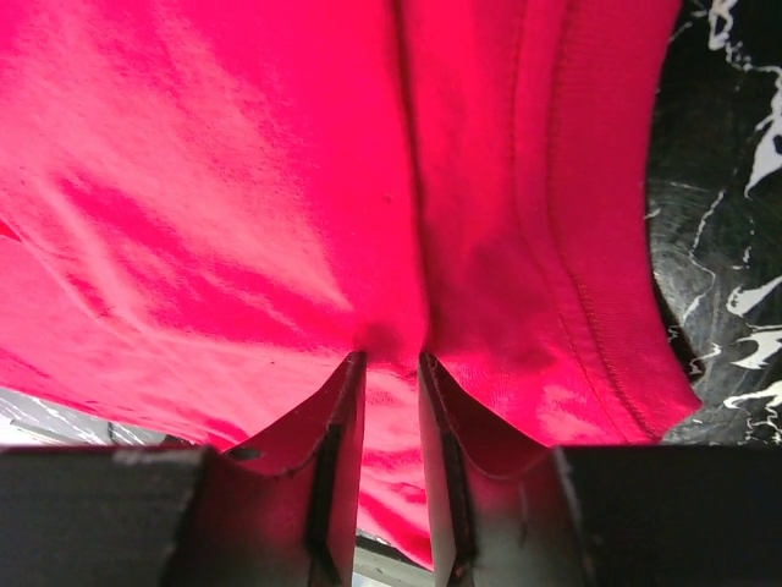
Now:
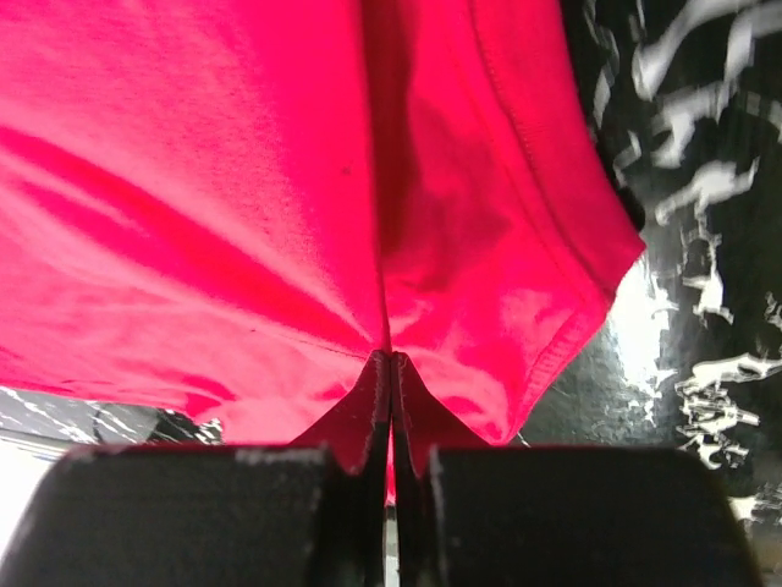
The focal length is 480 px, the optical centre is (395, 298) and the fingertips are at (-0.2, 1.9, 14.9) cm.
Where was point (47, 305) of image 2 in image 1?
[77, 341]
